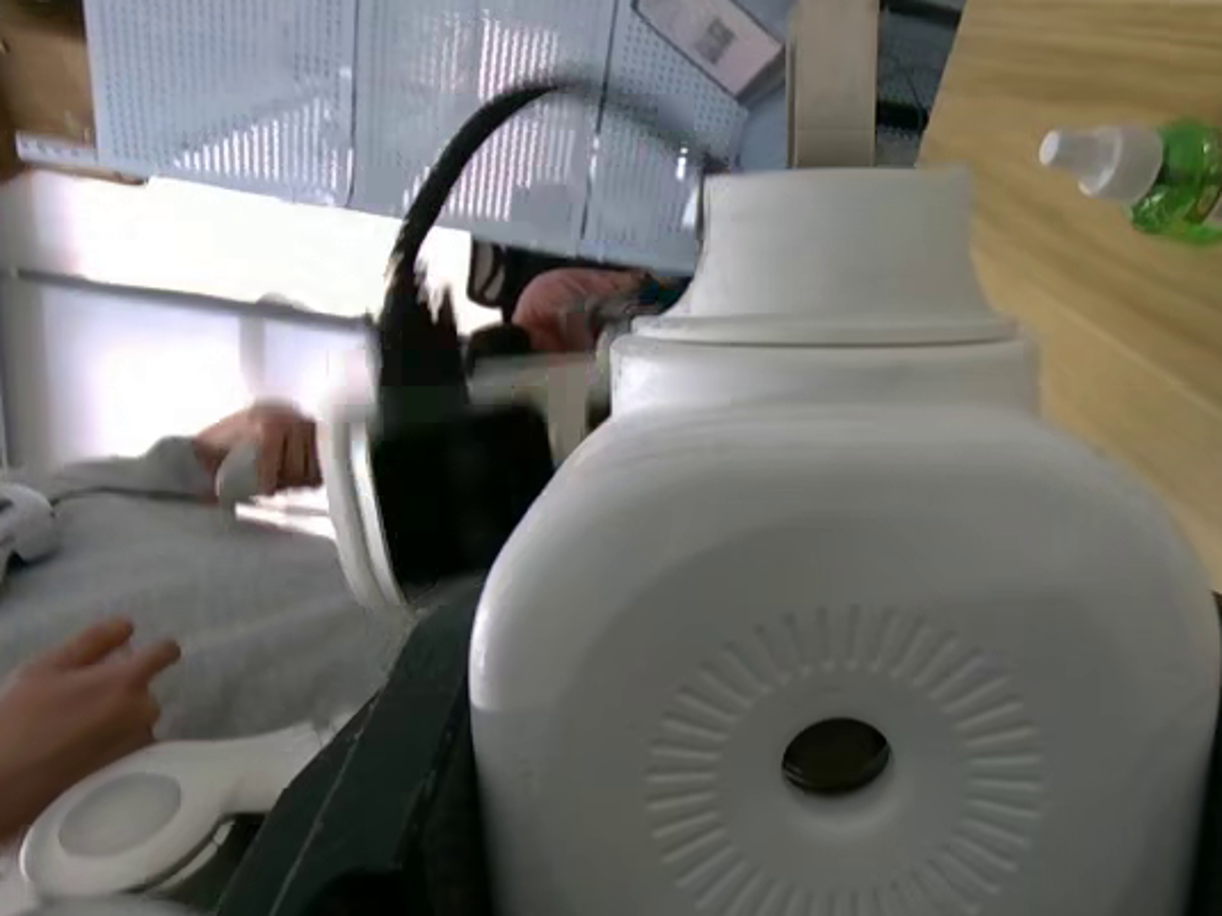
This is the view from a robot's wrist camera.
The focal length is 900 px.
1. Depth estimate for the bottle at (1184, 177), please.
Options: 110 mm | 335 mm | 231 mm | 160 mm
335 mm
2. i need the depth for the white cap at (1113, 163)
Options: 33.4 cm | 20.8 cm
33.4 cm
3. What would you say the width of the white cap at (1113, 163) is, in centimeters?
2.5 cm.
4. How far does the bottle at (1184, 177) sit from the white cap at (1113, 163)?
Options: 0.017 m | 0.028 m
0.028 m
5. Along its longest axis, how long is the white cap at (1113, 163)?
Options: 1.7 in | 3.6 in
1.7 in
